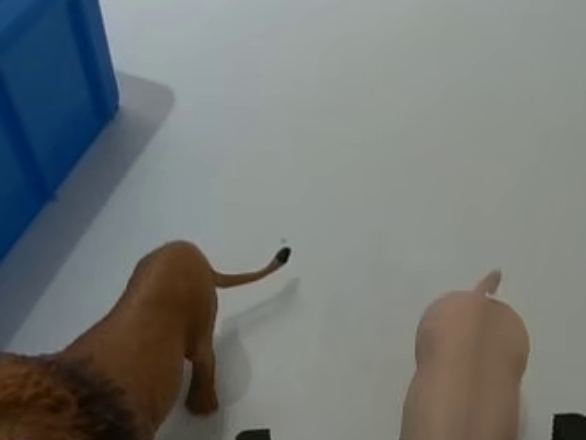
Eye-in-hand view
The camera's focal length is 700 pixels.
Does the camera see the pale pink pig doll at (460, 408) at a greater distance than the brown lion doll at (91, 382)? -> Yep
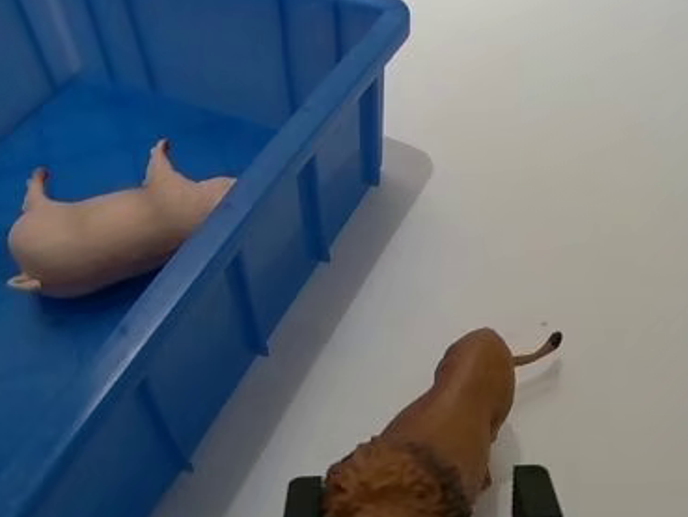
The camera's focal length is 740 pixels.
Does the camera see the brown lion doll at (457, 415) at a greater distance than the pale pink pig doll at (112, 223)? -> Nope
